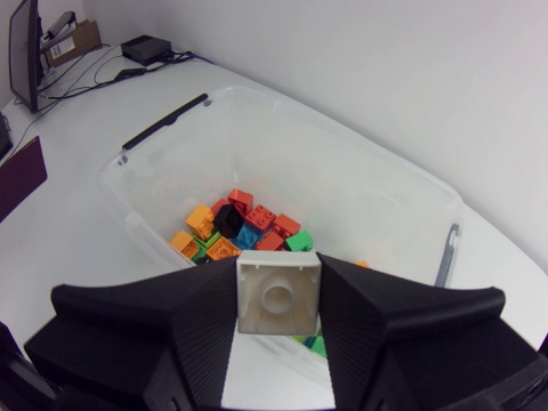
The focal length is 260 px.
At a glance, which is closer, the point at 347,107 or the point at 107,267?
the point at 107,267

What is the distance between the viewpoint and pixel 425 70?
0.342 metres

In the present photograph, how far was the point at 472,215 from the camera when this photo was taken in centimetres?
39.9

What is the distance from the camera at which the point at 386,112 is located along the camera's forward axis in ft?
1.485

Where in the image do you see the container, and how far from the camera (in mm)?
[378,171], 228 mm

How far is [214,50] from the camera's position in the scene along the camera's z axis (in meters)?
0.677

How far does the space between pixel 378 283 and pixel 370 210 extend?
0.681 ft

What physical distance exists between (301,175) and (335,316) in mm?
223

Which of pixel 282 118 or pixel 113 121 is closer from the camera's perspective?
pixel 282 118

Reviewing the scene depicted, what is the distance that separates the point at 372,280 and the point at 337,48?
50.1 centimetres

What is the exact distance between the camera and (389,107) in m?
0.441

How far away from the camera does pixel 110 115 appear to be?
531 millimetres

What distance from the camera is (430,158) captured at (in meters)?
0.438

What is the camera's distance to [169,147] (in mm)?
242

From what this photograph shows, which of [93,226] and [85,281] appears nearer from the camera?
[85,281]

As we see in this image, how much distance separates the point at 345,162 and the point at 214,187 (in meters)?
0.174

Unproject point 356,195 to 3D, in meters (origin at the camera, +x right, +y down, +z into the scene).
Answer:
(0.085, -0.010, 0.259)

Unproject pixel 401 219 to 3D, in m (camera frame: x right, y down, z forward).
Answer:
(0.128, 0.016, 0.240)
